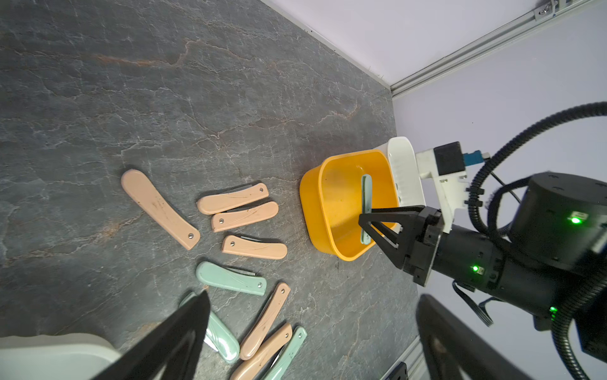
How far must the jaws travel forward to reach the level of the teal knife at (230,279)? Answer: 13.0 cm
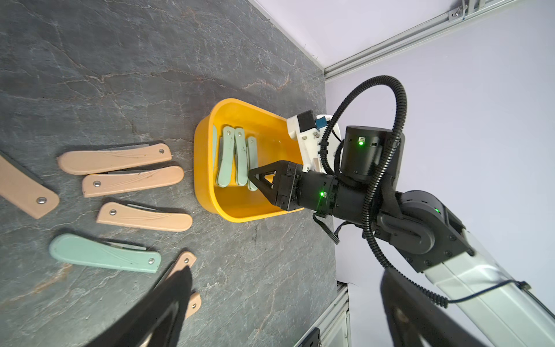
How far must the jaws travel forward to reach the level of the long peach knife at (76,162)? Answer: 11.1 cm
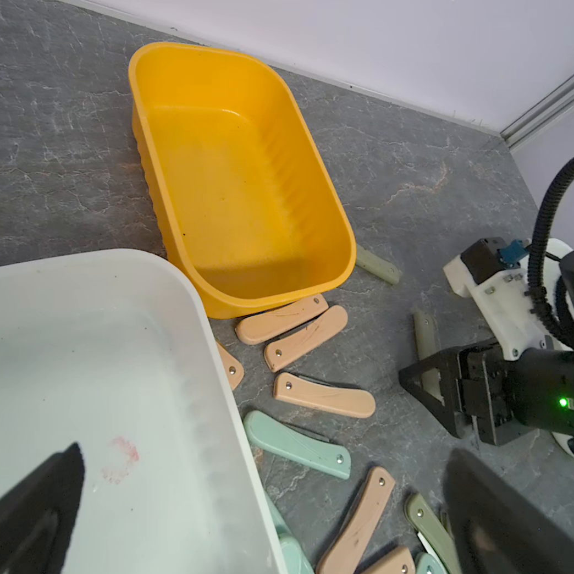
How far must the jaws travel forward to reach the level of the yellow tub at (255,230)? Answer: 28.3 cm
